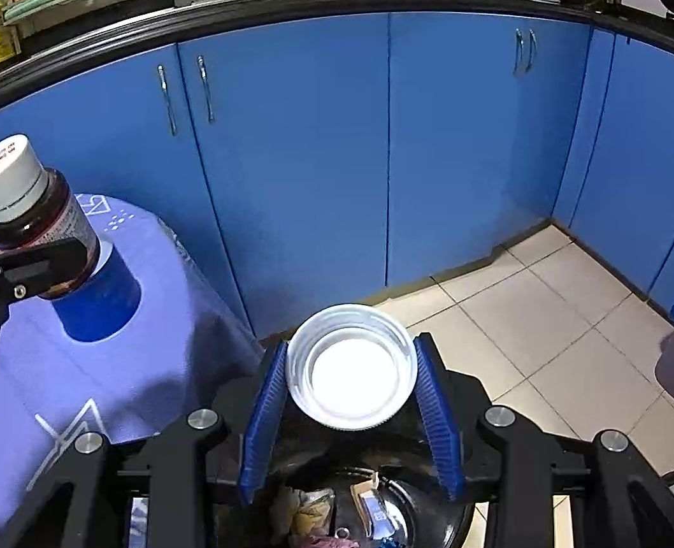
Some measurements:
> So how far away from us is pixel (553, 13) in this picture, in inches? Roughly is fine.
27 inches
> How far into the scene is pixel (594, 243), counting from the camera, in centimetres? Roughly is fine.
111 centimetres
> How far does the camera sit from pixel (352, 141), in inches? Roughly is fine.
29 inches
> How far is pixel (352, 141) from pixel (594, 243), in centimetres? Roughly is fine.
94 centimetres
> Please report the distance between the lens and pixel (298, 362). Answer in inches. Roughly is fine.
5 inches
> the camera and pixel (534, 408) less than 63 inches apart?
Yes
